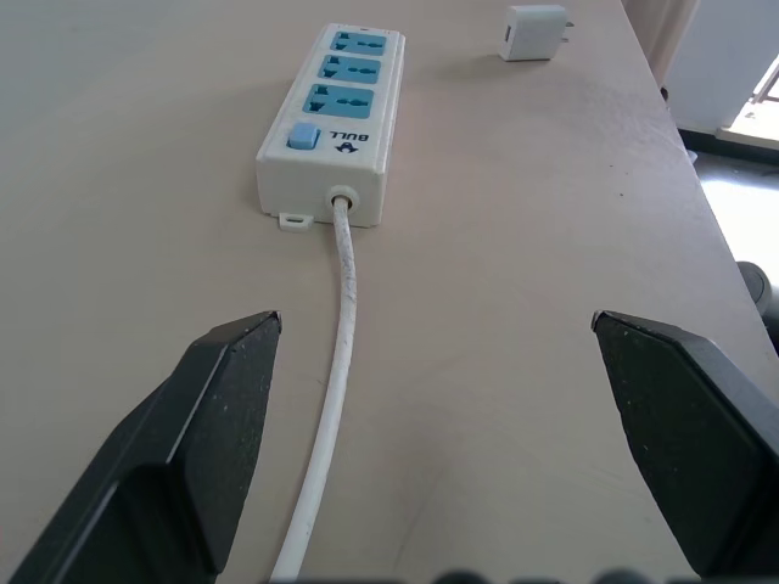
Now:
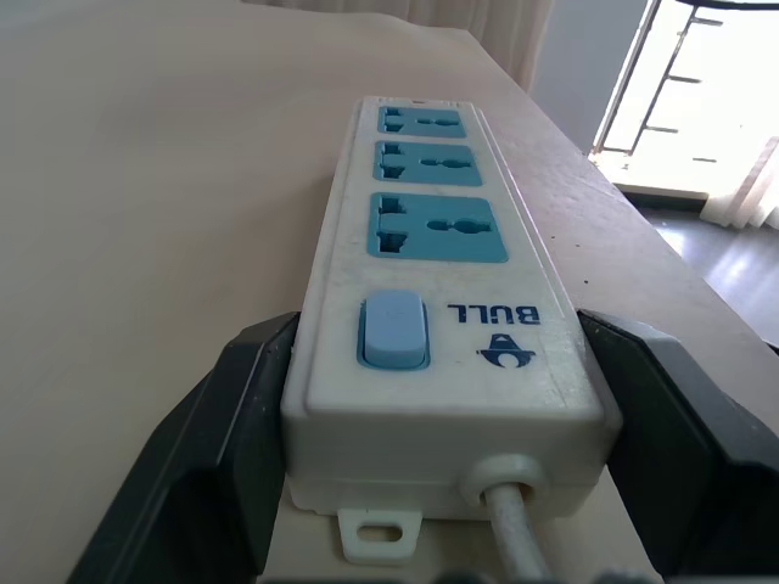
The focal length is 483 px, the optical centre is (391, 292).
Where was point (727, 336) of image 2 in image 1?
[703, 238]
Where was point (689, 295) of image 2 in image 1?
[693, 213]
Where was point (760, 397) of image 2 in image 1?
[701, 269]
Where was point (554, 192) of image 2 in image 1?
[626, 136]
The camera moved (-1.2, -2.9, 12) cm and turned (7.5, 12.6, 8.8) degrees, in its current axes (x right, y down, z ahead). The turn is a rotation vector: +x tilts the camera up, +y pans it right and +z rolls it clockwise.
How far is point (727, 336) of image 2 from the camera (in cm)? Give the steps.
Match in image 1: (703, 238)
Lens distortion: small
Without the rotation = (703, 238) rotated by (-7.5, -12.6, -8.8) degrees = (562, 270)
Shift in x = 562 - 727 = -165 px
Pixels from centre = 562 - 391 = 171 px
Depth = (focal length * move right - pixels from centre * move ahead) / shift = (483 * (-1.2) - 171 * 12) / (-165) = (-579.6 - 2052) / (-165) = -2631.6 / (-165) = 15.9 cm
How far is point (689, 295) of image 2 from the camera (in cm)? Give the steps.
Match in image 1: (693, 213)
Lens distortion: small
Without the rotation = (693, 213) rotated by (-7.5, -12.6, -8.8) degrees = (549, 249)
Shift in x = 549 - 689 = -140 px
Pixels from centre = 549 - 391 = 158 px
Depth = (focal length * move right - pixels from centre * move ahead) / shift = (483 * (-1.2) - 158 * 12) / (-140) = (-579.6 - 1896) / (-140) = -2475.6 / (-140) = 17.7 cm
